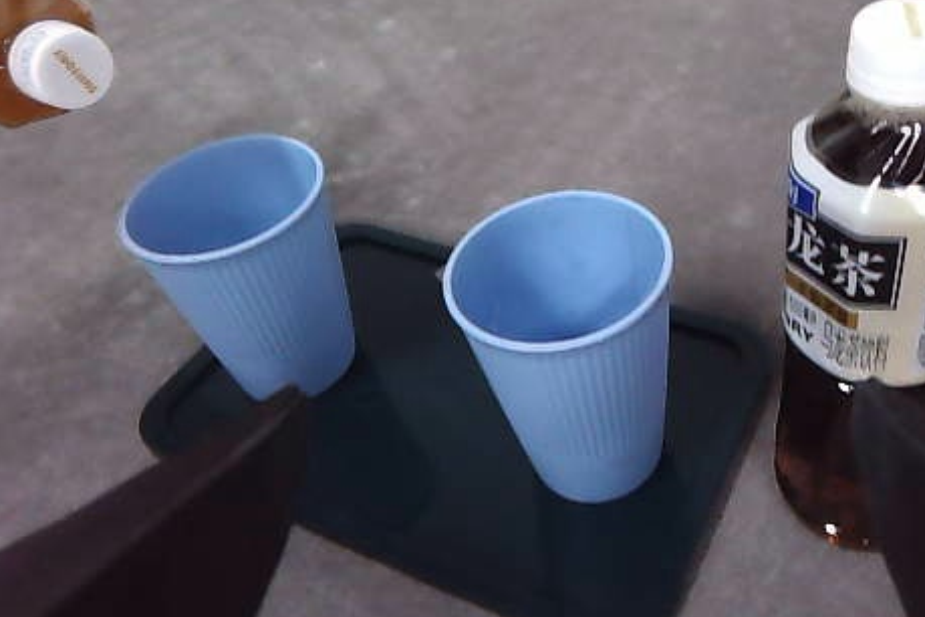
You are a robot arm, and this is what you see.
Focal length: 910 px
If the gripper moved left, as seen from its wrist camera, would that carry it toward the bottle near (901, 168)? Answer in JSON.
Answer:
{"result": "no"}
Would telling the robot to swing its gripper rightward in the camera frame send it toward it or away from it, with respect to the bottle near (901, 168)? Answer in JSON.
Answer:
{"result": "toward it"}
